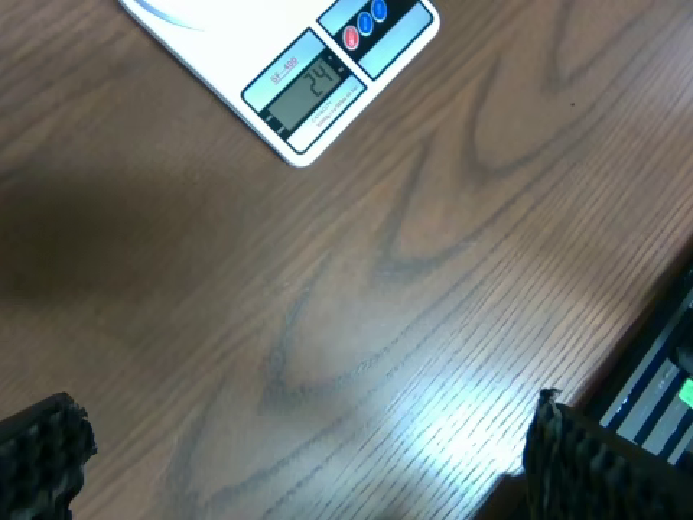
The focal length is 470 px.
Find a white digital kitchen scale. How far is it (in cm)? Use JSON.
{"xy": [298, 58], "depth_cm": 30.6}
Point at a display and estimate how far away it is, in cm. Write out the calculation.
Location: (301, 98)
Edges: (279, 119), (331, 67)
Size in the image = √((331 − 279)² + (119 − 67)²) = 74 px
Real size ≈ 5.0 cm
Distance from the camera = focal length × real size / size in the image = 470 × 5.0 / 74 = 31.8 cm
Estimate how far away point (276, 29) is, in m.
0.306
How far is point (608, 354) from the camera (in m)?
0.331
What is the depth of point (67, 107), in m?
0.302
